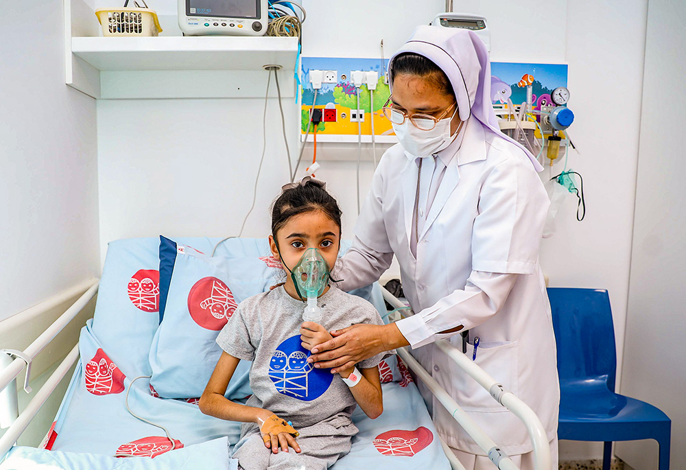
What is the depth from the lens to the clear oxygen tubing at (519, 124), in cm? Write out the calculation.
Edge pixels: (525, 102), (532, 153)
Actual size parallel to the image plane ≈ 22.5 cm
Apparent size = √((532 − 525)² + (153 − 102)²) = 51 px
Focal length ≈ 510 px
Depth = focal length × actual size / apparent size = 510 × 22.5 / 51 = 225.0 cm
